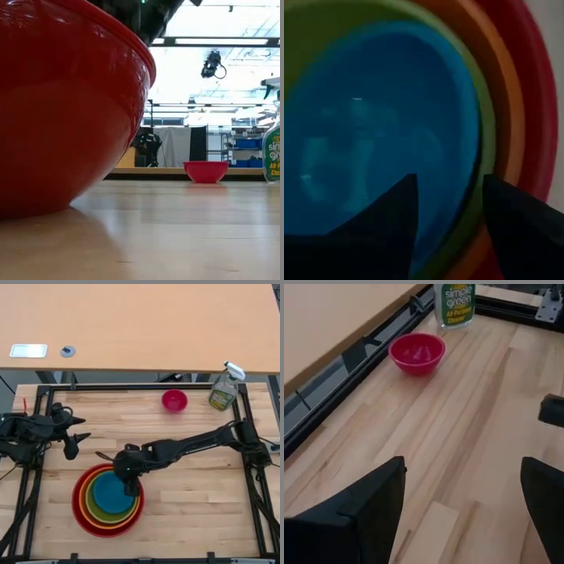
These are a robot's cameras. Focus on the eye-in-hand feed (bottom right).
The sideways correction needed to align the end effector with the black frame rail near (x=312, y=411) is 0.26 metres left.
Only counting the approach direction, the black frame rail near (x=312, y=411) is forward of the fingertip plane by 0.35 metres.
